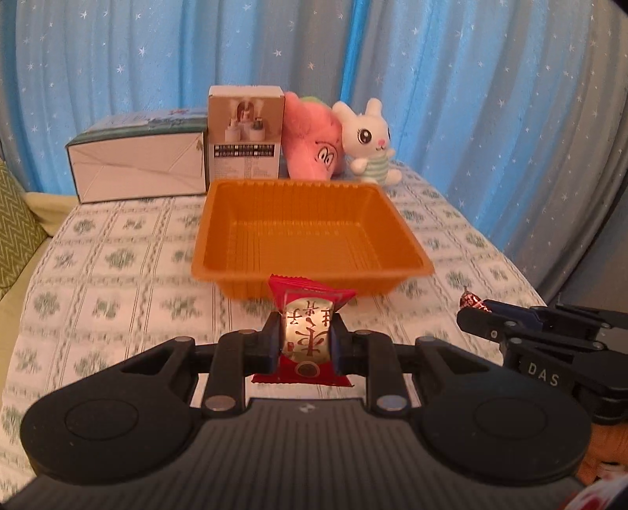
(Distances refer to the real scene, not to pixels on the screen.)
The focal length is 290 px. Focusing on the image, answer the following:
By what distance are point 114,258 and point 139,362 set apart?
0.36 meters

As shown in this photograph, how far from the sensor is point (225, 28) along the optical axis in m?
0.57

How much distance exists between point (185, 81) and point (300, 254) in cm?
65.9

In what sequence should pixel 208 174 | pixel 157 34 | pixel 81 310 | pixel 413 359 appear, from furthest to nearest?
pixel 157 34 → pixel 208 174 → pixel 81 310 → pixel 413 359

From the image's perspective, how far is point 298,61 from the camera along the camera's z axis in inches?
24.42

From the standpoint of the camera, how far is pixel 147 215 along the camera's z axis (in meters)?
0.45

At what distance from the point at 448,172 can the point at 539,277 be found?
721mm

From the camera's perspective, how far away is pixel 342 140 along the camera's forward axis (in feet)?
1.82

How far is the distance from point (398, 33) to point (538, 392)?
0.77 m

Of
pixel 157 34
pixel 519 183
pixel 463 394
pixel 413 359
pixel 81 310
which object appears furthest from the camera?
pixel 519 183

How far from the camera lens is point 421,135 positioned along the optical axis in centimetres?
79.4

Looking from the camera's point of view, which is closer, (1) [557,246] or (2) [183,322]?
(2) [183,322]

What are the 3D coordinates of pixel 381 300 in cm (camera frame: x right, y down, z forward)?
(9.7, 6.8, 37.2)

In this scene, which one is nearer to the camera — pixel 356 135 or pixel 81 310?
pixel 81 310

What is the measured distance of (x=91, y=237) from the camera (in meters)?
0.38

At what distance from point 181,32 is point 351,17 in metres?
0.46

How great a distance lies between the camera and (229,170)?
521 mm

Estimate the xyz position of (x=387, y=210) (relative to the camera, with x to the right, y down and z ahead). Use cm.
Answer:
(12.1, -5.7, 42.8)

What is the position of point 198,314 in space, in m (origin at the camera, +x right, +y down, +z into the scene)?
(-0.127, 0.077, 0.321)

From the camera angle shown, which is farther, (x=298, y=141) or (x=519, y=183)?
(x=519, y=183)

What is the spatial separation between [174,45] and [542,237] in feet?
4.84

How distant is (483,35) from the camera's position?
55.6 cm

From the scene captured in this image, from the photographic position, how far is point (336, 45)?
569mm
